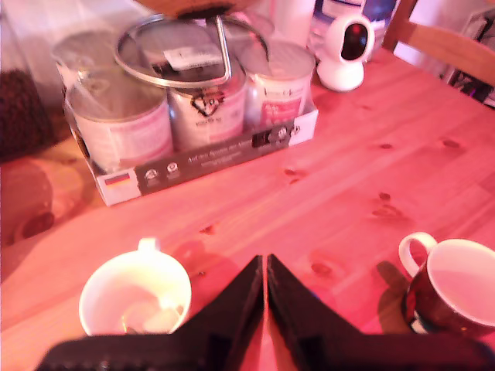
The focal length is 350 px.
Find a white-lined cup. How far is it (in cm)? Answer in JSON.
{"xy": [136, 301], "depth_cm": 33.7}
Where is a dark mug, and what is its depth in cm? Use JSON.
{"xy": [452, 292], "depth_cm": 34.0}
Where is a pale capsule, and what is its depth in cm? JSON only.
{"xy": [156, 315], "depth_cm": 33.3}
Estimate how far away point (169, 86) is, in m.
0.38
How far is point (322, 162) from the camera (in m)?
0.50
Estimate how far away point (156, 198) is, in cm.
43.6
